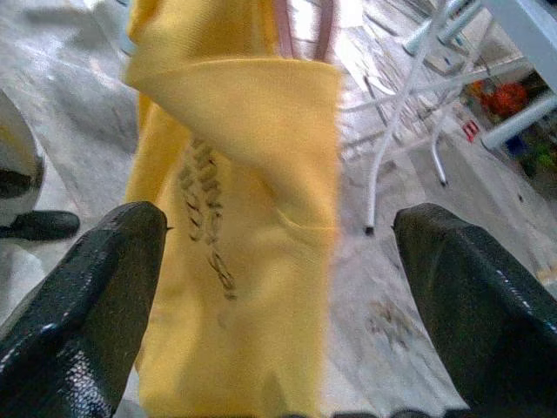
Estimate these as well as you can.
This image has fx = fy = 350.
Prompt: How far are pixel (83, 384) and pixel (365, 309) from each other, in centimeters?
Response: Roughly 106.7 centimeters.

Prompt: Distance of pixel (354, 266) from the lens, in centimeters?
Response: Depth: 109.6 centimeters.

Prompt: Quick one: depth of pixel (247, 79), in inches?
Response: Its depth is about 4.5 inches.

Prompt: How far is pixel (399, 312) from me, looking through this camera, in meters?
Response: Roughly 1.097 meters.

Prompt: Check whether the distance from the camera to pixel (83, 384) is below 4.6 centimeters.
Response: No

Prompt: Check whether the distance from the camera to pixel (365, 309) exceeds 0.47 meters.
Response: Yes

